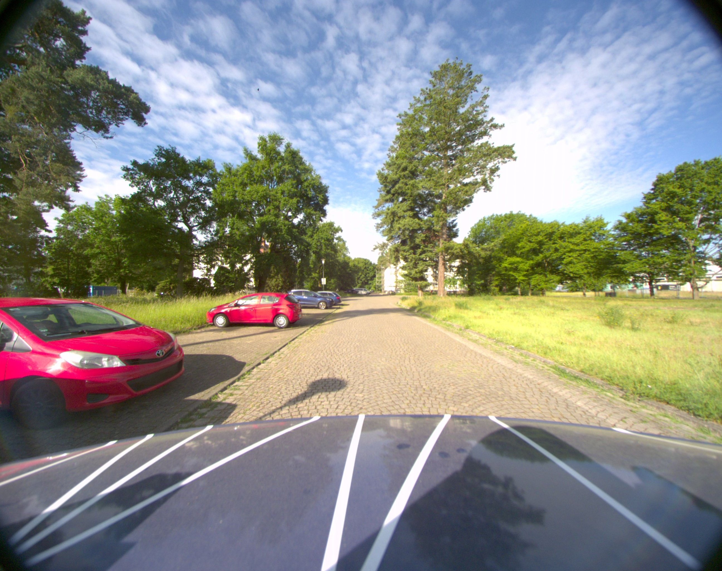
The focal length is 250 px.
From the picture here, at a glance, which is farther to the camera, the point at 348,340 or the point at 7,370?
the point at 348,340

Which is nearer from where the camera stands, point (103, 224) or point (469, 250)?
point (469, 250)

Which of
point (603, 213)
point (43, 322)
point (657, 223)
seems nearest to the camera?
point (43, 322)

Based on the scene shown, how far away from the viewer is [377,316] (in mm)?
14866

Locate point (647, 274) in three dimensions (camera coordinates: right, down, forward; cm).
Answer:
(2800, -132, 2488)

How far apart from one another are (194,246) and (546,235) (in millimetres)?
45013

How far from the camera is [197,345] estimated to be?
7.93 metres

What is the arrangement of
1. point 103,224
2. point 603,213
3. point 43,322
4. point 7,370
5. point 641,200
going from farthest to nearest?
point 103,224
point 603,213
point 641,200
point 43,322
point 7,370

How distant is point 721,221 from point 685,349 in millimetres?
26243

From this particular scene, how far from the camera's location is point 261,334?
9.92 meters

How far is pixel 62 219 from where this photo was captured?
36.2m

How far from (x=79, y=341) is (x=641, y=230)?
34.9 m

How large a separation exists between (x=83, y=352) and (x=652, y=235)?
35738mm

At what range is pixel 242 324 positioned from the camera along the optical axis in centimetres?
1048

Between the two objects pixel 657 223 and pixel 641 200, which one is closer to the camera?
pixel 657 223

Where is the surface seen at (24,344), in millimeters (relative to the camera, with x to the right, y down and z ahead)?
(-4104, 685, 3079)

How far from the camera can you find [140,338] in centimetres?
422

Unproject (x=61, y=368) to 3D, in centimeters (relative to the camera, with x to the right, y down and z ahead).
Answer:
(-355, 94, 299)

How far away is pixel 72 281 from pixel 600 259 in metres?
72.5

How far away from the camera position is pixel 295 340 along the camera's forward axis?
8715 millimetres

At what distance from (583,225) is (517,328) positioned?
1278 inches

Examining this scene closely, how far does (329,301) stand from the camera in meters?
20.9

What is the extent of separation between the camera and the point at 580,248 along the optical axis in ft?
98.0
